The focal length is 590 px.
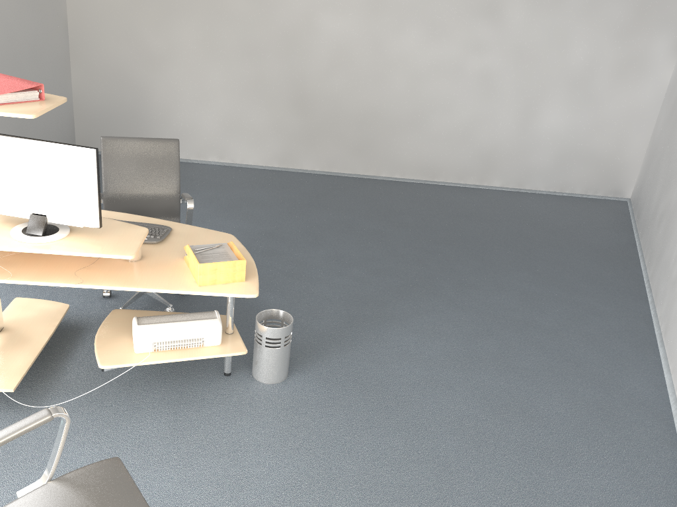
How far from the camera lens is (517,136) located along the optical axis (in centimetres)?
726

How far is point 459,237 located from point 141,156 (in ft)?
10.4

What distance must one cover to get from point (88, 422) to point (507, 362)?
2504 mm

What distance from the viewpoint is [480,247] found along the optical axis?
5581 millimetres

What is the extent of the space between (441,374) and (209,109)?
4.55 metres

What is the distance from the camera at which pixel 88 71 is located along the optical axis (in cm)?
652

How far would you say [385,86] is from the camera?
22.5ft

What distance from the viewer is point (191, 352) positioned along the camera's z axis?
3013 millimetres

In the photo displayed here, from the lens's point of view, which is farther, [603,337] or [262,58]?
[262,58]

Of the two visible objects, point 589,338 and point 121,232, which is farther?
point 589,338

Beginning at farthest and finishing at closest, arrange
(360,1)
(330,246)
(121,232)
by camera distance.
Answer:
(360,1)
(330,246)
(121,232)

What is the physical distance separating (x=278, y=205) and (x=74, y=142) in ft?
8.81

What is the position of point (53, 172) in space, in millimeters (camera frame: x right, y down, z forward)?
(-1249, -355, 2572)

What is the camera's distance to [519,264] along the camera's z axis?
5.32 metres

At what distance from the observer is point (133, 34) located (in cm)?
641

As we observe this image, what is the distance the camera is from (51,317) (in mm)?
3412

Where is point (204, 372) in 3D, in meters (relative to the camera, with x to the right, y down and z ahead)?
(-0.76, 0.68, 3.33)

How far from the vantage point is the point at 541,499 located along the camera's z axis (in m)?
2.75

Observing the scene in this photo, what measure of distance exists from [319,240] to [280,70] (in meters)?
2.48

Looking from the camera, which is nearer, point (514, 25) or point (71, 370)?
point (71, 370)

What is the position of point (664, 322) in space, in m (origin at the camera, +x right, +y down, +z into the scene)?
(2.42, 0.51, 4.35)

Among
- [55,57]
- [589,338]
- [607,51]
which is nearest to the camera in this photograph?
[589,338]

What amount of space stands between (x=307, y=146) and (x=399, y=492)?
16.6 ft
